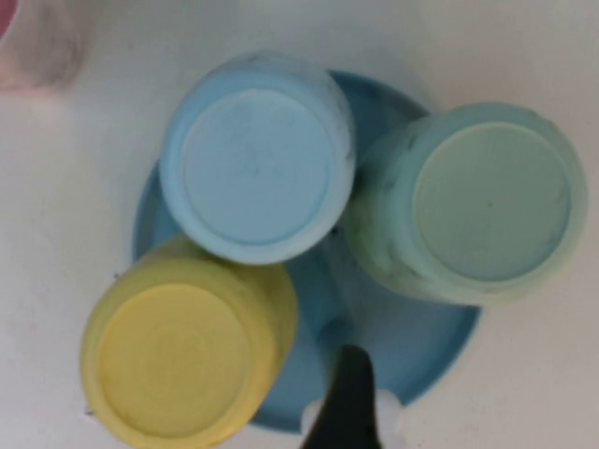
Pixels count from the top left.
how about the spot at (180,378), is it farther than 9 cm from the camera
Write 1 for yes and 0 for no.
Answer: 1
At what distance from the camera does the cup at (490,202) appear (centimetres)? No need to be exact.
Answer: About 17 cm
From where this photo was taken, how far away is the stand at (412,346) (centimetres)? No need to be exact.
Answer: About 31 cm
